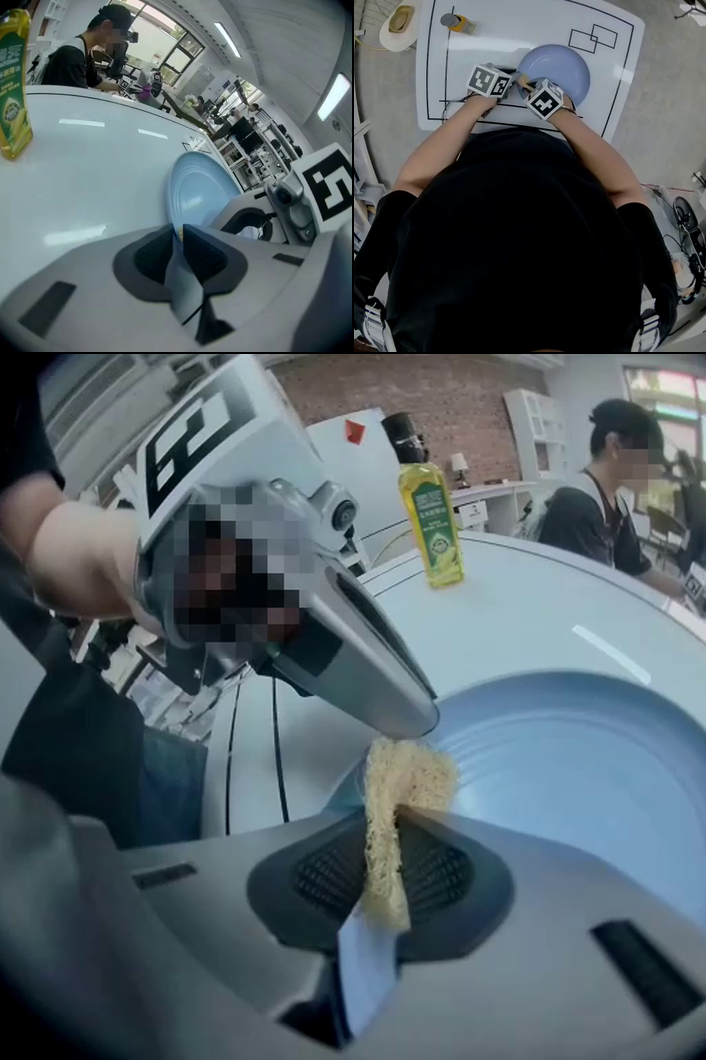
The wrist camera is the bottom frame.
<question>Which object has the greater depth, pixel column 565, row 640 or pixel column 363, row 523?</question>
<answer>I think pixel column 363, row 523.</answer>
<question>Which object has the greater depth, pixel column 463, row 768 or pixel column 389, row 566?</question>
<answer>I think pixel column 389, row 566.</answer>
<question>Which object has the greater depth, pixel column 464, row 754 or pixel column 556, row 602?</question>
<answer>I think pixel column 556, row 602.</answer>
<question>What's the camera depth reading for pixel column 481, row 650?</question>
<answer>15.7 centimeters or so.</answer>
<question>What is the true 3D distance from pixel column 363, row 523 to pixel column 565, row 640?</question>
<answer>Somewhere around 161.9 centimeters.</answer>
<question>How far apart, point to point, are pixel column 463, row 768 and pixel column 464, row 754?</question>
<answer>About 1.2 centimeters.</answer>
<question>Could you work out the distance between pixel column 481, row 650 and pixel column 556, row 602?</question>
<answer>Close to 11.3 centimeters.</answer>
